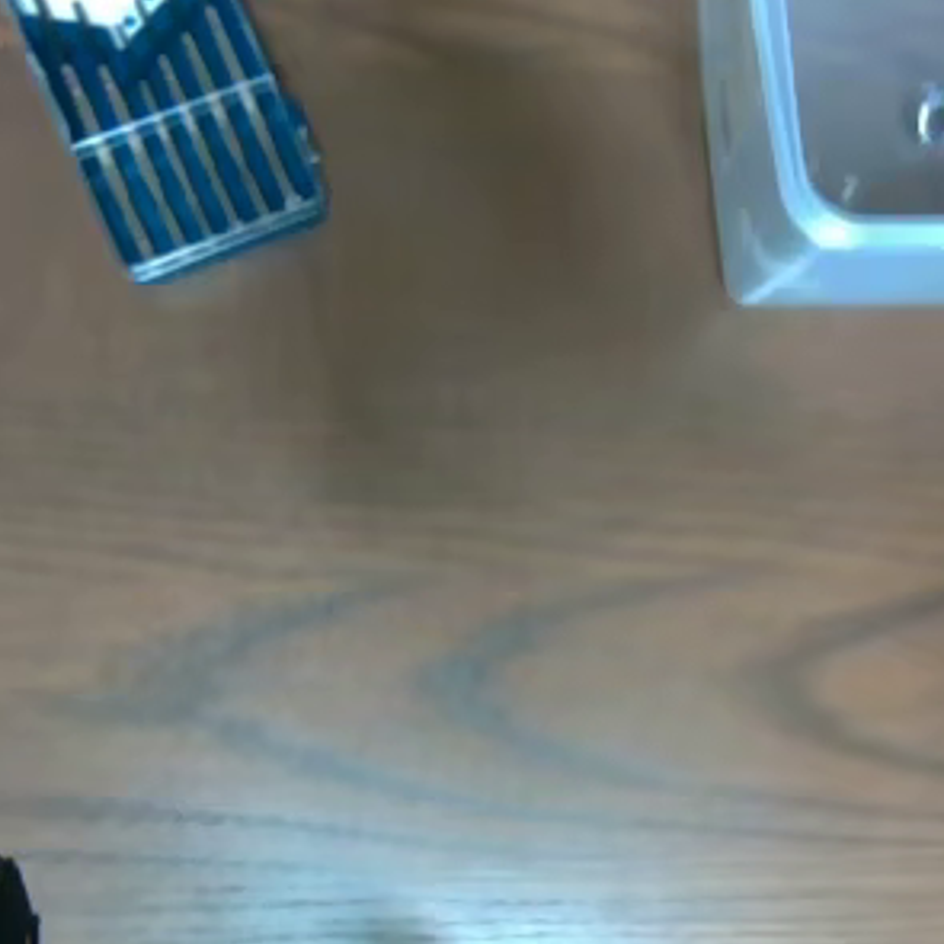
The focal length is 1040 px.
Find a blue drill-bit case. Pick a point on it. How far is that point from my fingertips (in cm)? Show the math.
Where the fingertips would meet: pixel (534, 922), depth ≈ 9.5 cm
Blue drill-bit case: pixel (187, 126), depth ≈ 33.8 cm
Forward = object depth - fingertip depth = 33.8 - 9.5 = 24.3 cm
Right of the fingertips ≈ -11.6 cm
Down from the fingertips ≈ -17.4 cm
Total distance = sqrt(forward^2 + right^2 + down^2) = sqrt(24.3^2 + (-11.6)^2 + (-17.4)^2) = 32.1 cm
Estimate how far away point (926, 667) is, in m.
0.37
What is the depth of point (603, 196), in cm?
36.4
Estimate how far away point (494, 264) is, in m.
0.36
